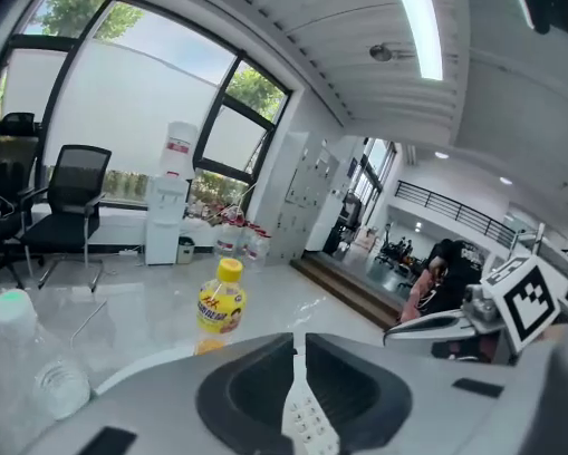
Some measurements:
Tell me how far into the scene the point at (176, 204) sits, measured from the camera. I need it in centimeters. About 145.6 cm
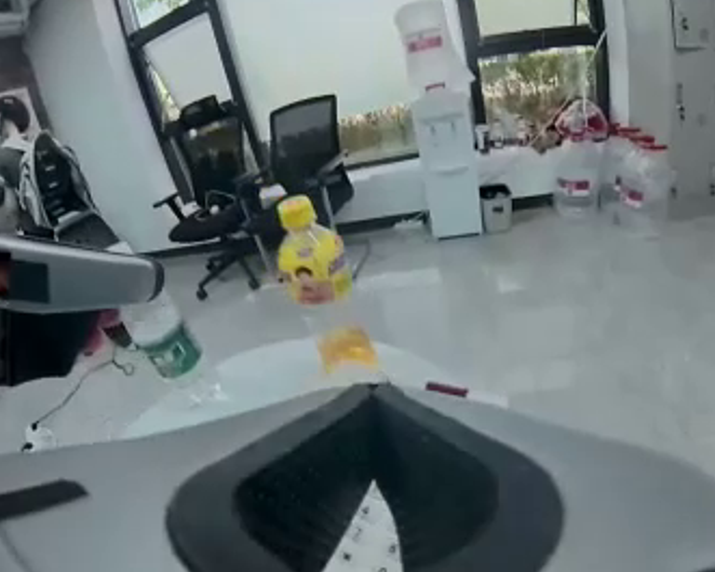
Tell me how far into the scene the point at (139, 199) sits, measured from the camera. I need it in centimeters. About 260.5 cm
